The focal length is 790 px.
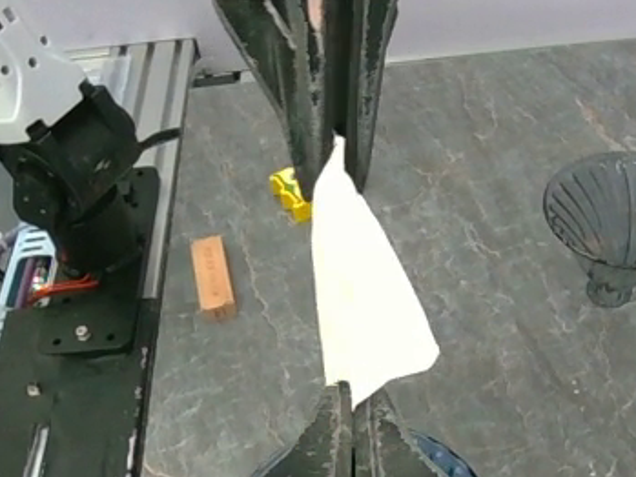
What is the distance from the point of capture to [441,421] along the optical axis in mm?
506

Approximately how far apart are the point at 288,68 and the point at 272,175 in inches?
18.04

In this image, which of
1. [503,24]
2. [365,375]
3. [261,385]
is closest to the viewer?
[365,375]

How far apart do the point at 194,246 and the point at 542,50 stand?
0.402 m

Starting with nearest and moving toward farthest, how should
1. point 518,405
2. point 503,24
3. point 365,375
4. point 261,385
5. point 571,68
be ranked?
point 365,375
point 518,405
point 261,385
point 571,68
point 503,24

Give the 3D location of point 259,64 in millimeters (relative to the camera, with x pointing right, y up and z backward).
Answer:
(-16, 48, -226)

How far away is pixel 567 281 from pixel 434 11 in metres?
0.388

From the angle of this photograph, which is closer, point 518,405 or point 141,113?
point 518,405

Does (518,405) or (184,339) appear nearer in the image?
(518,405)

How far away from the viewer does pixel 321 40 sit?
19.3cm

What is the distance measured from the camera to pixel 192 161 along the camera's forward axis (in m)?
0.728

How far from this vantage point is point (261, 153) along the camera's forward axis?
2.367 ft

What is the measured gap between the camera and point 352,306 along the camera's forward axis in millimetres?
148

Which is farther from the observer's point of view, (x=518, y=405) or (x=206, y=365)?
(x=206, y=365)

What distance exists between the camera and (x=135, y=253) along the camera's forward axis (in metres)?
0.631

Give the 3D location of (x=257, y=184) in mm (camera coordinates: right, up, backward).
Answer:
(-50, 45, -693)

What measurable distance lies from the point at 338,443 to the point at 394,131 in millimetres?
627

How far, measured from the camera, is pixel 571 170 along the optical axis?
538 mm

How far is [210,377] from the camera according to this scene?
1.822ft

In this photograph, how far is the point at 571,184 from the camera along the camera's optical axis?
1.771 feet

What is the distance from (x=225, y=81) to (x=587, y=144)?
1.214 ft

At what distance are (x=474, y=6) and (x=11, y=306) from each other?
547mm

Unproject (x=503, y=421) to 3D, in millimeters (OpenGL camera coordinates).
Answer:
(122, -120, -500)
